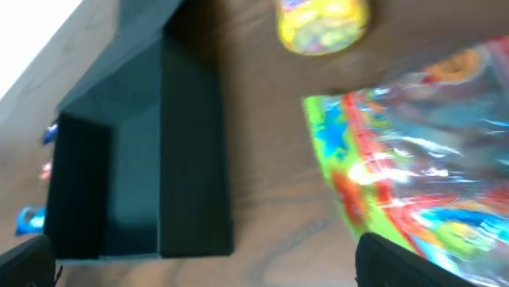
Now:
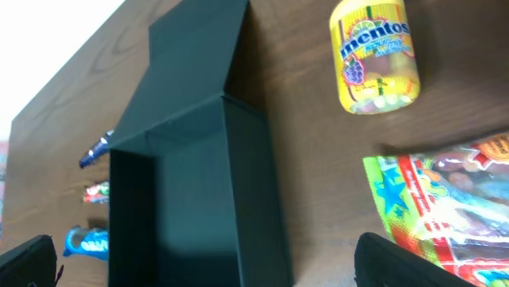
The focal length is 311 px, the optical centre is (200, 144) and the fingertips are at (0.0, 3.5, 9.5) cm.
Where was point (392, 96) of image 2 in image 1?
[337, 25]
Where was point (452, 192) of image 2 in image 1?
[395, 124]
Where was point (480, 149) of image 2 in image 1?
[428, 71]
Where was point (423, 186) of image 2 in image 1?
[365, 120]
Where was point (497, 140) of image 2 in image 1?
[444, 61]
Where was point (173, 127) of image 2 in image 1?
[117, 84]
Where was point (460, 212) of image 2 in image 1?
[403, 146]
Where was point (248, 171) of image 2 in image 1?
[185, 122]
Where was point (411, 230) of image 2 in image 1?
[352, 174]
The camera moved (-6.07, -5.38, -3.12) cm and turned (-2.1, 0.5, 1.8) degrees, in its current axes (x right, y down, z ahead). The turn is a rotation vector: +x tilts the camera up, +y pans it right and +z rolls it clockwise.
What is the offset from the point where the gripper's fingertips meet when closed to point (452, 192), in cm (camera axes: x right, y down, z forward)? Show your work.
Match in image 1: (395, 124)
Lens distortion: small
With the camera's turn undone = (395, 124) rotated by (2.1, -0.5, -1.8) degrees = (391, 107)
Parallax in y = 107 - 192 = -85 px
Pixels from centre = 107 - 144 = -37 px
Depth = (focal length × move down - pixels from centre × move ahead) / parallax = (311 × (-5.38) - (-37) × (-3.12)) / (-85) = (-1673.18 - 115.44) / (-85) = -1788.62 / (-85) = 21.0 cm
Right of the camera ≈ 17.3 cm
Down from the camera ≈ 3.3 cm
From the fingertips = (right, down, depth) - fingertips = (17.3, 3.3, 21.0) - (0.0, 3.5, 9.5) = (17.3, -0.2, 11.5) cm
Between the fingers? no
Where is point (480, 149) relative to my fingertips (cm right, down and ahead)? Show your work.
Match in image 1: (428, 71)
Lens distortion: small
With the camera's turn undone = (428, 71) rotated by (2.1, -0.5, -1.8) degrees = (423, 52)
Parallax in y = 52 - 149 = -97 px
Pixels from centre = 52 - 144 = -92 px
Depth = (focal length × move down - pixels from centre × move ahead) / parallax = (311 × (-5.38) - (-92) × (-3.12)) / (-97) = (-1673.18 - 287.04) / (-97) = -1960.22 / (-97) = 20.2 cm
Right of the camera ≈ 18.5 cm
Down from the camera ≈ 0.3 cm
From the fingertips = (right, down, depth) - fingertips = (18.5, 0.3, 20.2) - (0.0, 3.5, 9.5) = (18.5, -3.2, 10.7) cm
Between the fingers? no
